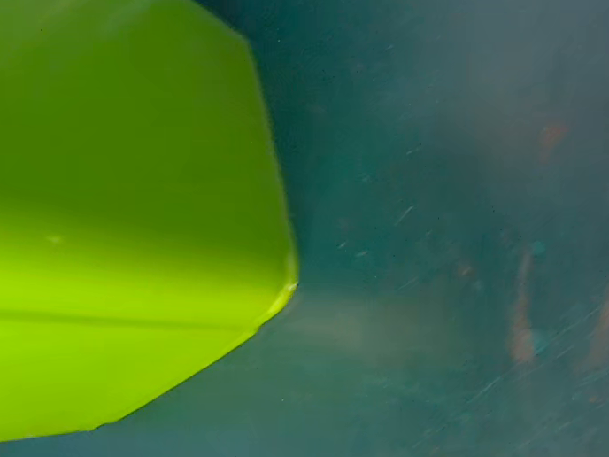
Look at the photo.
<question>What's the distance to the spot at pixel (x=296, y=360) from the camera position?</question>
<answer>40 centimetres</answer>
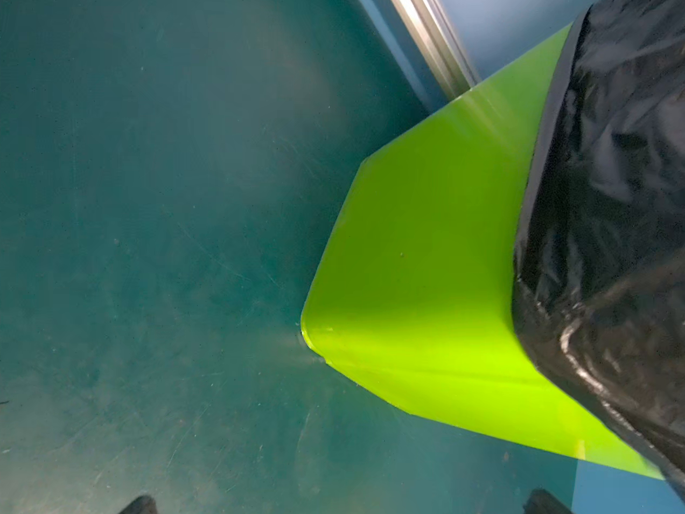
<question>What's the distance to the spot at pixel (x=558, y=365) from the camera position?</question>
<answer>16 centimetres</answer>
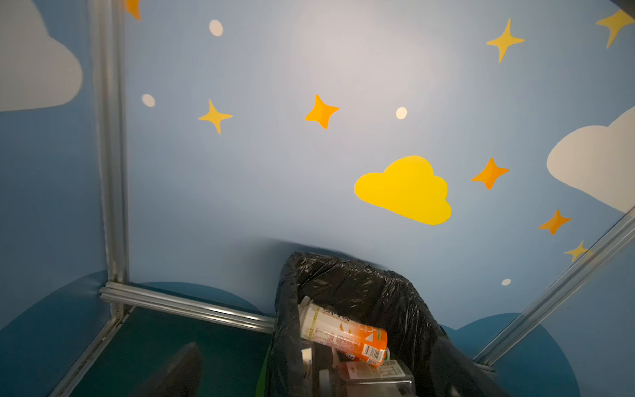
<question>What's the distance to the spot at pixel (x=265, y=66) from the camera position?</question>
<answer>40 centimetres</answer>
